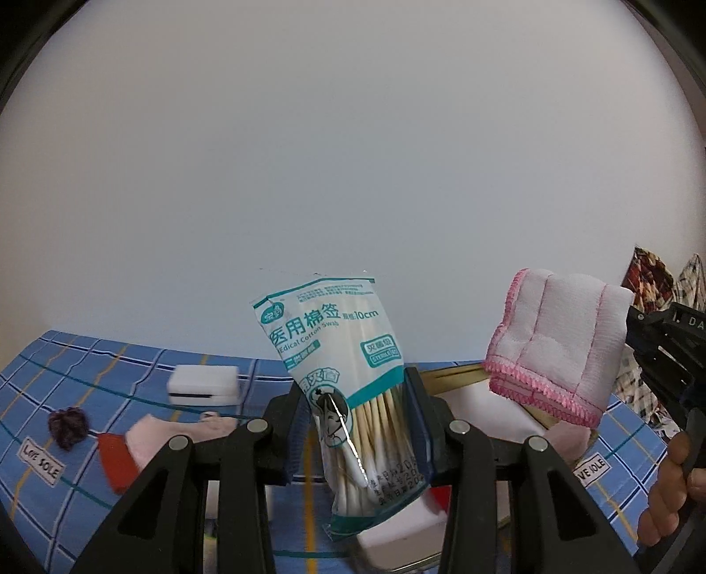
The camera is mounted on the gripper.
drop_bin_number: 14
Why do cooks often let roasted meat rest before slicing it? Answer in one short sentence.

Resting helps the meat keep more of its juices when it is cut.

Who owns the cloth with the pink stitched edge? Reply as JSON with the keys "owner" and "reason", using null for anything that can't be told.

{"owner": null, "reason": "The photo doesn't show who owns the cloth."}

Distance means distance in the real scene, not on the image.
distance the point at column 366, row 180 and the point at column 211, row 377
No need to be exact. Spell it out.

Thirty centimetres.

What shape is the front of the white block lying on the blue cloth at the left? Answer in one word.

Rectangular

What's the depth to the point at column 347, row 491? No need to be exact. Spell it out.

Nine centimetres.

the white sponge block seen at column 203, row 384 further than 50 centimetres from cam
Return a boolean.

False

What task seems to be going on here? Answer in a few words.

Picking up and moving household items

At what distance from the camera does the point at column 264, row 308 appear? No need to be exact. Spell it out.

Eleven centimetres.

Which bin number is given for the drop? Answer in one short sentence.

The bin number given for the drop is 14.

